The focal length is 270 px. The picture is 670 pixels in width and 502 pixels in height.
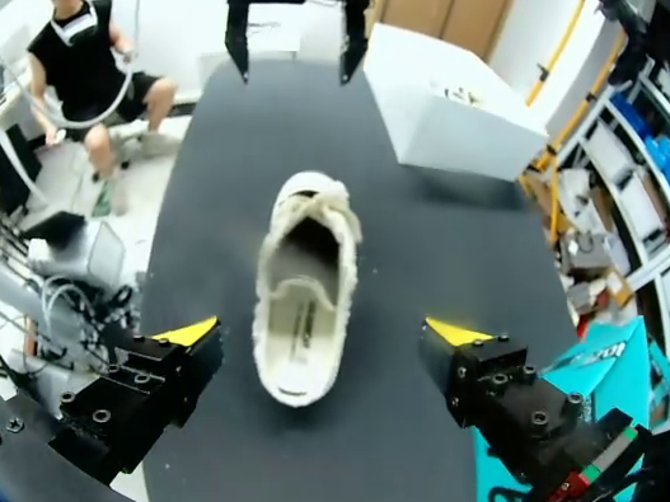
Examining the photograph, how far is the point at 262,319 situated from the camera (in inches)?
8.58

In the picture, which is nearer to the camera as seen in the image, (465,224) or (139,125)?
(465,224)

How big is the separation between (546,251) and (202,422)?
60.2 cm

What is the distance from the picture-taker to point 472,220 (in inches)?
15.77

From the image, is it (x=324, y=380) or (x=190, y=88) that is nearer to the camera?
(x=324, y=380)

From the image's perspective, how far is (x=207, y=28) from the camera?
96.3 centimetres

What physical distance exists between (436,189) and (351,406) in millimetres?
345

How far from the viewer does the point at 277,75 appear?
0.516 m

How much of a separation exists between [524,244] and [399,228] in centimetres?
25.8

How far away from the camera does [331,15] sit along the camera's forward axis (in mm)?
991

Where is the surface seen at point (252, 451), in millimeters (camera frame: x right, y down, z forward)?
(-79, 205, 206)

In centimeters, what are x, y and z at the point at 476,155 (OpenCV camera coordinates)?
(25.5, -16.5, 41.4)

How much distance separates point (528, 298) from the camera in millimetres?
349

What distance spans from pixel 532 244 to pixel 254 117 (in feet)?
1.852

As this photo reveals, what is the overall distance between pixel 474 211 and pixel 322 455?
41.7cm

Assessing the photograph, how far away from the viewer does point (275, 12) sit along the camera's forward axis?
942 mm

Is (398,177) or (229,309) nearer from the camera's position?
(229,309)

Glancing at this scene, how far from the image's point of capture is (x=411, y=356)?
284 millimetres

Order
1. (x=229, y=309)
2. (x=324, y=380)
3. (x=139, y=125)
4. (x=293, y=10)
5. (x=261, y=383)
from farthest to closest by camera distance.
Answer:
(x=139, y=125) → (x=293, y=10) → (x=229, y=309) → (x=261, y=383) → (x=324, y=380)

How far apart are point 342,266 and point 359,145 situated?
11.14 inches

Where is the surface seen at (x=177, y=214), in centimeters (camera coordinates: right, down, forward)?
(-21.0, -4.6, 31.5)

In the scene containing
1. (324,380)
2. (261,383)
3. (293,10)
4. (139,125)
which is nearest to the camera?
(324,380)

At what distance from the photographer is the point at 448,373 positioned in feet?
0.259
